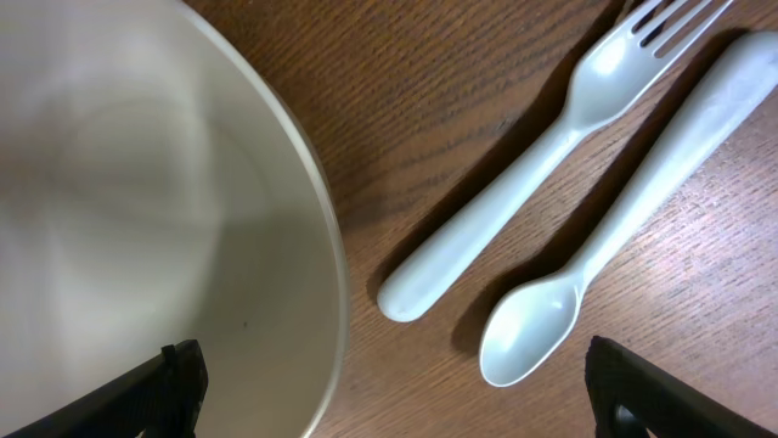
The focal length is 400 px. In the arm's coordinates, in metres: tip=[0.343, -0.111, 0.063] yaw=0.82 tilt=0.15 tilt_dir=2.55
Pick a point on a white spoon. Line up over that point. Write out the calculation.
White spoon: pixel (533, 316)
Going straight down, the gripper lands at: (390, 253)
Offset right in the image ≈ 0.059 m
Offset up in the image ≈ -0.024 m
Image right, in the arm's axes = (cos(yaw), sin(yaw)) = (cos(0.82), sin(0.82)) = (0.682, 0.731)
Image up, in the arm's axes = (-sin(yaw), cos(yaw)) = (-0.731, 0.682)
Move = offset right × image right + offset up × image up = 0.059 × (0.682, 0.731) + (-0.024) × (-0.731, 0.682) = (0.058, 0.027) m
Target = tip + move = (0.343, -0.111) + (0.058, 0.027) = (0.401, -0.084) m
Length of the move = √(0.058² + 0.027²) = 0.064 m
Lined up before moving (within 0.02 m)? 0.064 ≥ 0.02, so no
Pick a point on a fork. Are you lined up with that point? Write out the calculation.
Fork: pixel (623, 66)
Going straight down, the gripper lands at: (390, 253)
Offset right in the image ≈ 0.080 m
Offset up in the image ≈ 0.073 m
Image right, in the arm's axes = (cos(yaw), sin(yaw)) = (cos(0.82), sin(0.82)) = (0.682, 0.731)
Image up, in the arm's axes = (-sin(yaw), cos(yaw)) = (-0.731, 0.682)
Move = offset right × image right + offset up × image up = 0.080 × (0.682, 0.731) + 0.073 × (-0.731, 0.682) = (0.001, 0.108) m
Target = tip + move = (0.343, -0.111) + (0.001, 0.108) = (0.344, -0.003) m
Length of the move = √(0.001² + 0.108²) = 0.108 m
Lined up (within 0.02 m)? 0.108 ≥ 0.02, so no
